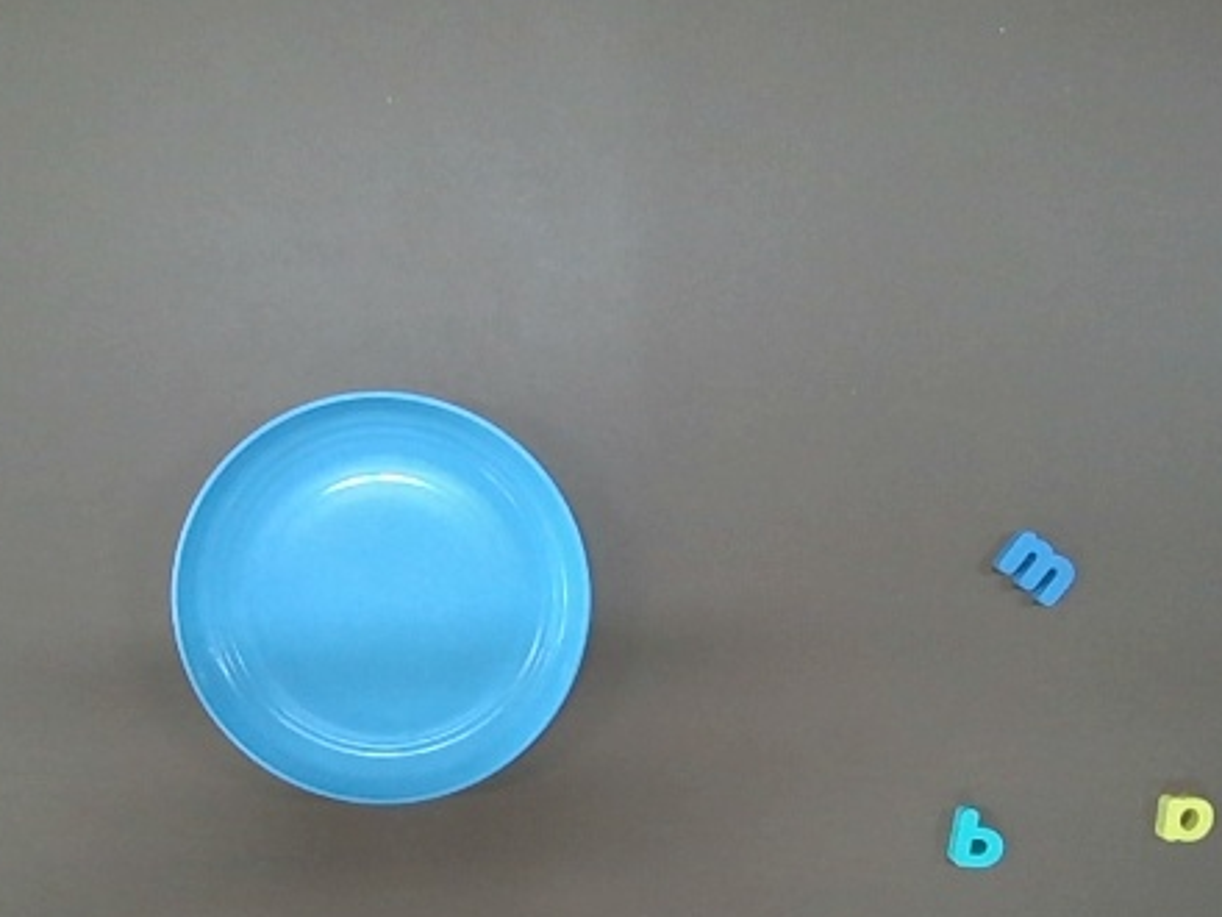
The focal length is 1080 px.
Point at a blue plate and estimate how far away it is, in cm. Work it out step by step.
Position in the image: (381, 568)
Endpoints: (235, 450), (527, 743)
Apparent size = √((527 - 235)² + (743 - 450)²) = 414 px
True size ≈ 19.6 cm
Distance = focal length · true size / apparent size = 1080 · 19.6 / 414 = 51.1 cm
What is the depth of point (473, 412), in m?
0.52
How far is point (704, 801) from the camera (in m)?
0.55
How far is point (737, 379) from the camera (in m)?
0.52
